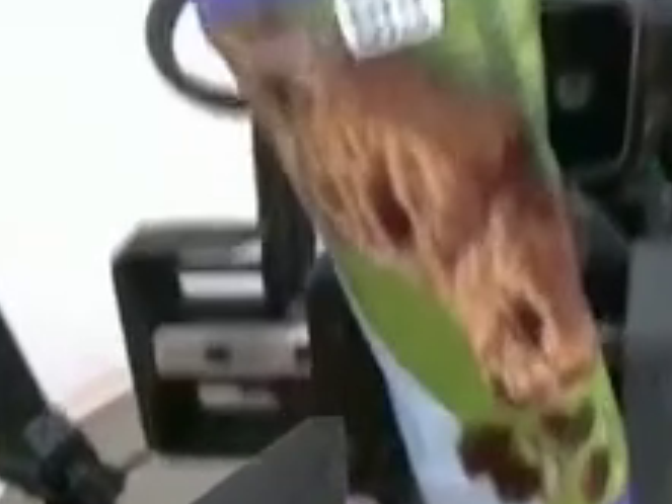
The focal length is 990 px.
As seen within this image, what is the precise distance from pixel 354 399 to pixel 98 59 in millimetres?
3413

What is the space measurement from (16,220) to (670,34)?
3347 millimetres

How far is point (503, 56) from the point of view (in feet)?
0.353

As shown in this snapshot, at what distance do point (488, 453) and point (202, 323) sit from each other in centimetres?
11.0

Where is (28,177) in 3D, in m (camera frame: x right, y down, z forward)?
(-1.007, -0.243, 3.357)

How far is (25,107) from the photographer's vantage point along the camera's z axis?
3.316 metres

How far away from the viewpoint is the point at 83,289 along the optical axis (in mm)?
3535

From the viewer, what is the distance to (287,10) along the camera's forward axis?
0.354ft

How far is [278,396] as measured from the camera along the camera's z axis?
229 mm

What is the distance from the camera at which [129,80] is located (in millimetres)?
3529

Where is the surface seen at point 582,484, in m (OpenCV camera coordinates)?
(0.034, 0.032, 0.130)

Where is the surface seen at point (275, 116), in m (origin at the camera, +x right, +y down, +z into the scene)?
(-0.007, -0.015, 0.114)

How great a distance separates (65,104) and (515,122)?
3441mm

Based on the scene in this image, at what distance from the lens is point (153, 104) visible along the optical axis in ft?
11.824

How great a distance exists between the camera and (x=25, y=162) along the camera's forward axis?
3343 millimetres

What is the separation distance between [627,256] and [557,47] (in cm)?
4.7

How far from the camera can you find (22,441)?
877 mm
